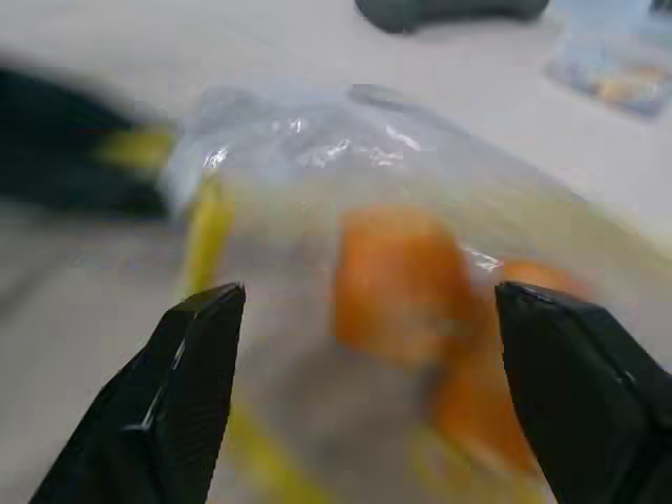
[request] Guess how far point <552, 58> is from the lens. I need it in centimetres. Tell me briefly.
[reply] Point <552, 58> appears at a camera distance of 33.4 cm.
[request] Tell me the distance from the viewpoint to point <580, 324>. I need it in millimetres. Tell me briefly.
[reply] The estimated depth of point <580, 324> from the camera is 70 mm.
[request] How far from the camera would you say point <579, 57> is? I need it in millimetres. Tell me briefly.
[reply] From where the picture was taken, point <579, 57> is about 336 mm away.
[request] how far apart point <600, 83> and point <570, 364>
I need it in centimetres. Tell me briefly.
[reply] distance from point <600, 83> to point <570, 364> is roughly 32.2 cm
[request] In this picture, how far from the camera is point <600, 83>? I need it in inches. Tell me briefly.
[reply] Along the camera's viewing axis, point <600, 83> is 12.0 in out.
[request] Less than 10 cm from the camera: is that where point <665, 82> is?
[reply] no
